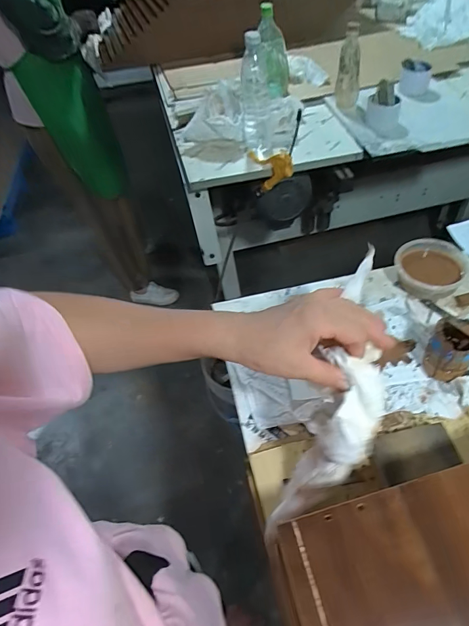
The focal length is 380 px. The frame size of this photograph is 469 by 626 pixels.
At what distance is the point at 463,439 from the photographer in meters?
0.45

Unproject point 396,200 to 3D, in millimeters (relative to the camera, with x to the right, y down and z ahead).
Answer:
(692, -450, 1623)

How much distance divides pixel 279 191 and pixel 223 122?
200 millimetres

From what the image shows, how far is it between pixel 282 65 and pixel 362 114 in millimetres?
281

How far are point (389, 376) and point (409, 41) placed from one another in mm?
1336

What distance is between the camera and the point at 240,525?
3.936 ft

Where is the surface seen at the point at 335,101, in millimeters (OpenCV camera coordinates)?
(299, -572, 1164)

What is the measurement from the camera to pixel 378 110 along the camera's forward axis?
1.02 meters

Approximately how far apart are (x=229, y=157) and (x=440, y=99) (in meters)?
0.61

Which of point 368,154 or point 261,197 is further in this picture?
point 261,197

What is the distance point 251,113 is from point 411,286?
0.59m

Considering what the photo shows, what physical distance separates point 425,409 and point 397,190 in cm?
133.0

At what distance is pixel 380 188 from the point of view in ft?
5.13

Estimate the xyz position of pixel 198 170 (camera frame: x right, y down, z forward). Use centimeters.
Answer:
(-6.8, -31.3, 98.8)

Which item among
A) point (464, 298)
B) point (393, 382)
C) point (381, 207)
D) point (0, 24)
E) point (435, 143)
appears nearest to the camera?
point (393, 382)

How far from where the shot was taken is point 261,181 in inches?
39.16

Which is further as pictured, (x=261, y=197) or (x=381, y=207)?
(x=381, y=207)

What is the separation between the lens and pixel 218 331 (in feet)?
1.13

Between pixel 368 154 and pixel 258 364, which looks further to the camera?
pixel 368 154

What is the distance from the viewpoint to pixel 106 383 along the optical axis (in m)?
1.56

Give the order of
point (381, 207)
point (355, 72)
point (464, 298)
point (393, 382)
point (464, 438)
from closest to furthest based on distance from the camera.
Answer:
point (464, 438), point (393, 382), point (464, 298), point (355, 72), point (381, 207)

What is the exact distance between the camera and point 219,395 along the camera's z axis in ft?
4.04

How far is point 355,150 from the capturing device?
0.99 meters
